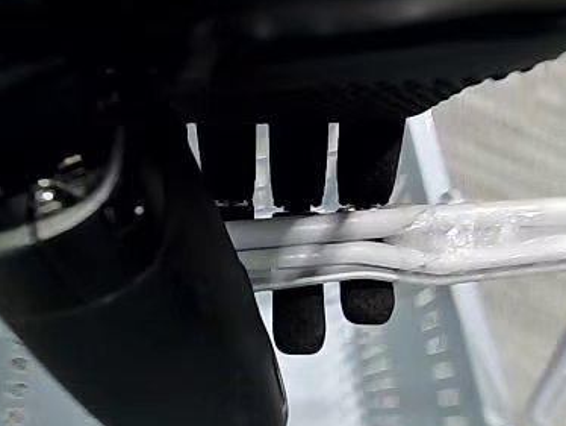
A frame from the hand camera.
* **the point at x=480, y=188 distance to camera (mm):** 866
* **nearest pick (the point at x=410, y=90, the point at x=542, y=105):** point at x=410, y=90
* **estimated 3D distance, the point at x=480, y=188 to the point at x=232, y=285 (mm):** 880
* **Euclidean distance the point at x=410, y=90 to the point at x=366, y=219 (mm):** 30
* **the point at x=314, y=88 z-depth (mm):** 70
